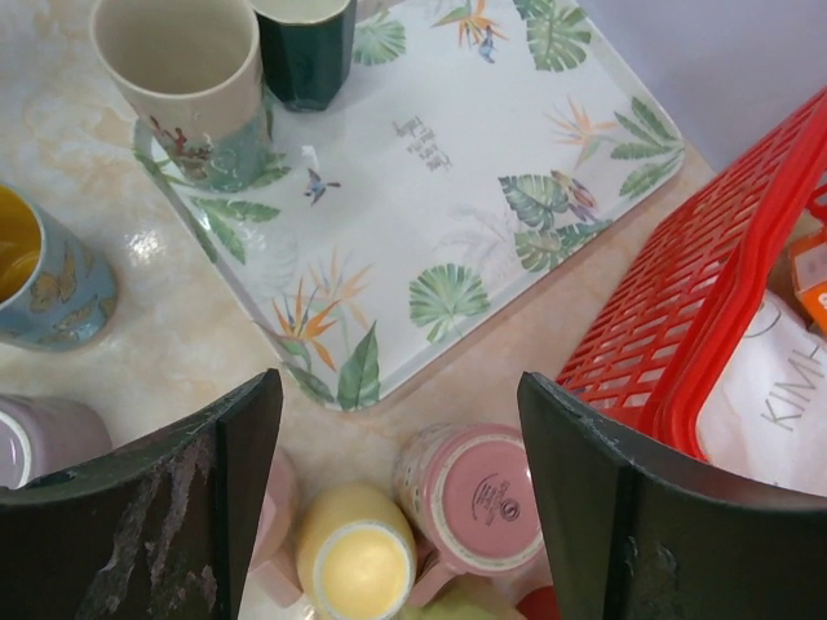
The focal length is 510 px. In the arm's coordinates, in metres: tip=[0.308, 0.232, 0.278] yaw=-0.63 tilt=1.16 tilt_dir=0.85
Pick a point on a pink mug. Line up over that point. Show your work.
Pink mug: pixel (460, 474)
Where the gripper would land: (336, 428)
Gap right in the image ≈ 0.064 m
Gap up in the image ≈ -0.030 m
Image right, in the arm's axes = (cos(yaw), sin(yaw)) = (cos(-0.63), sin(-0.63)) = (0.808, -0.589)
Image up, in the arm's axes = (-sin(yaw), cos(yaw)) = (0.589, 0.808)
Move = gap right × image right + gap up × image up = 0.064 × (0.808, -0.589) + (-0.030) × (0.589, 0.808) = (0.034, -0.062) m
New position = tip + move = (0.308, 0.232) + (0.034, -0.062) = (0.342, 0.170) m
Length of the move = √(0.034² + (-0.062)²) = 0.071 m
Lined up before the move (within 0.02 m)? 0.071 ≥ 0.02, so no
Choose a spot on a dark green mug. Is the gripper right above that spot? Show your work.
Dark green mug: pixel (305, 35)
Where the gripper would land: (336, 428)
Gap right in the image ≈ -0.041 m
Gap up in the image ≈ 0.256 m
Image right, in the arm's axes = (cos(yaw), sin(yaw)) = (cos(-0.63), sin(-0.63)) = (0.808, -0.589)
Image up, in the arm's axes = (-sin(yaw), cos(yaw)) = (0.589, 0.808)
Move = gap right × image right + gap up × image up = -0.041 × (0.808, -0.589) + 0.256 × (0.589, 0.808) = (0.118, 0.231) m
New position = tip + move = (0.308, 0.232) + (0.118, 0.231) = (0.426, 0.463) m
Length of the move = √(0.118² + 0.231²) = 0.259 m
Lined up (within 0.02 m)? 0.259 ≥ 0.02, so no
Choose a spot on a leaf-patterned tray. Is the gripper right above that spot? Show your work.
Leaf-patterned tray: pixel (489, 134)
Where the gripper would land: (336, 428)
Gap right in the image ≈ 0.129 m
Gap up in the image ≈ 0.270 m
Image right, in the arm's axes = (cos(yaw), sin(yaw)) = (cos(-0.63), sin(-0.63)) = (0.808, -0.589)
Image up, in the arm's axes = (-sin(yaw), cos(yaw)) = (0.589, 0.808)
Move = gap right × image right + gap up × image up = 0.129 × (0.808, -0.589) + 0.270 × (0.589, 0.808) = (0.263, 0.142) m
New position = tip + move = (0.308, 0.232) + (0.263, 0.142) = (0.571, 0.374) m
Length of the move = √(0.263² + 0.142²) = 0.299 m
Lined up (within 0.02 m)? 0.299 ≥ 0.02, so no
